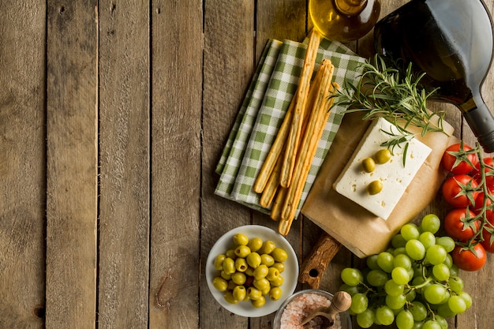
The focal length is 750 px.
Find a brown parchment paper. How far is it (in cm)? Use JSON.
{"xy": [353, 214], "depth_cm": 82.5}
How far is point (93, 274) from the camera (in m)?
0.840
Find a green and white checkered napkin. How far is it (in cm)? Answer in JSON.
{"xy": [271, 116], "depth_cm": 82.2}
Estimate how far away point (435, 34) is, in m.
0.776
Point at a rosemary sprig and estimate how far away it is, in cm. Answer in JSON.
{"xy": [391, 100], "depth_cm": 79.7}
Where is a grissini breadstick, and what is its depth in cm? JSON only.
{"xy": [307, 148], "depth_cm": 81.5}
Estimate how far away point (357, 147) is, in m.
0.815
